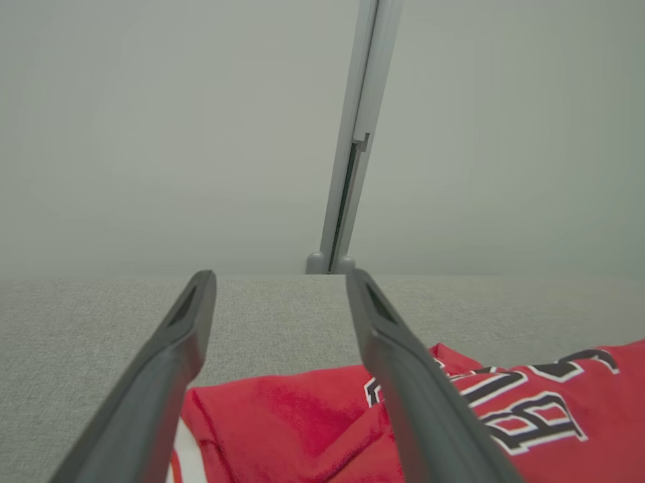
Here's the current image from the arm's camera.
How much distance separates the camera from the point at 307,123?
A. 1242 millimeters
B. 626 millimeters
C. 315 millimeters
B
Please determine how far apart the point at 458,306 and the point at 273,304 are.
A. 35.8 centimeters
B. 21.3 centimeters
B
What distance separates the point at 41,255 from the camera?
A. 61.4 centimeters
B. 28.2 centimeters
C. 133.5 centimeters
A
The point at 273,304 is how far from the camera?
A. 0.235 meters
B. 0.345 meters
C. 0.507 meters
B
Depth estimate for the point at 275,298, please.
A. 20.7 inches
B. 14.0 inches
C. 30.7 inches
B
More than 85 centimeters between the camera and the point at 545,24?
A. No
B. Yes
A
